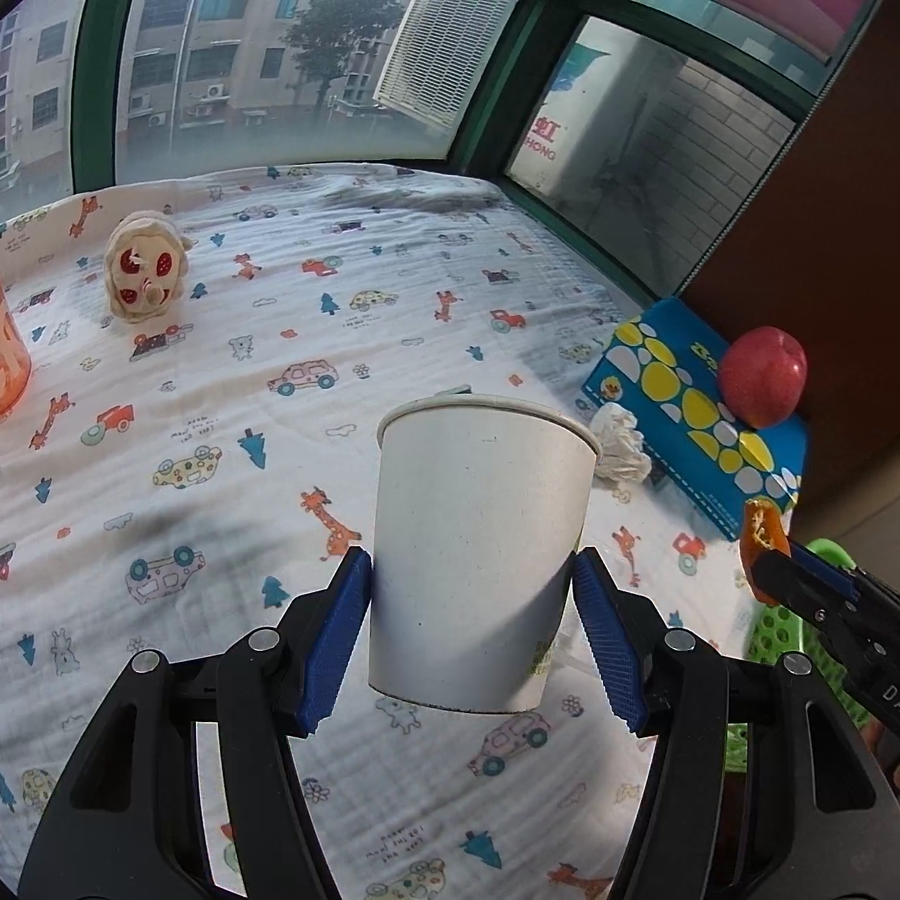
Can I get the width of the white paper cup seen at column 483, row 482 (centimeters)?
roughly 5.6 centimeters

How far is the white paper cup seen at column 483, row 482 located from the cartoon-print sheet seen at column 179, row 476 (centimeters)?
Close to 22.2 centimeters.

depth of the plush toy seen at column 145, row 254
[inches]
I'd estimate 9.1 inches.

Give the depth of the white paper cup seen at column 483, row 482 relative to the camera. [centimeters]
Somewhere near 11.0 centimeters.

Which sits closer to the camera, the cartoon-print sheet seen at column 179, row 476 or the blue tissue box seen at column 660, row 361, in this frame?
The cartoon-print sheet is in front.

